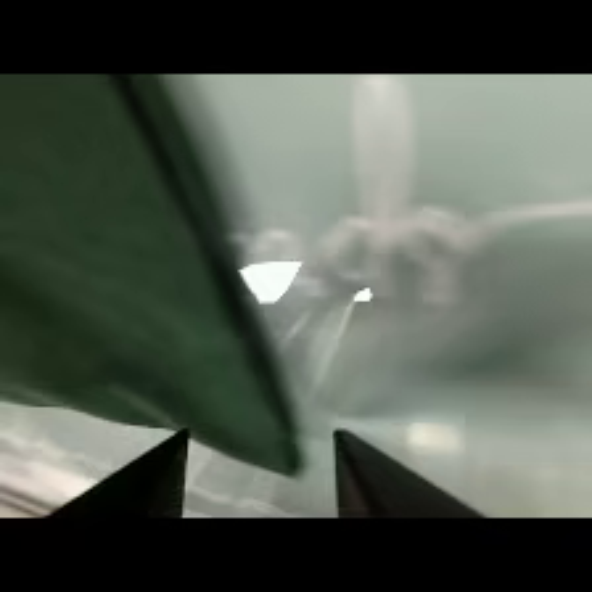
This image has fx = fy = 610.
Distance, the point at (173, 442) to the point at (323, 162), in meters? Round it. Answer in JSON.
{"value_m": 0.09}

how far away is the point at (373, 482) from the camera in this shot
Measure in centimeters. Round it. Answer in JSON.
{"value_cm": 15}

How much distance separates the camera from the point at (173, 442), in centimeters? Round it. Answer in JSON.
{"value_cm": 18}

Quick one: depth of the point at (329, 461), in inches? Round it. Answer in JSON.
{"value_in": 9}

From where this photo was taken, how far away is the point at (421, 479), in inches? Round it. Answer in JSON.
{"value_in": 6}

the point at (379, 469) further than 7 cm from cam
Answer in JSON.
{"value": true}

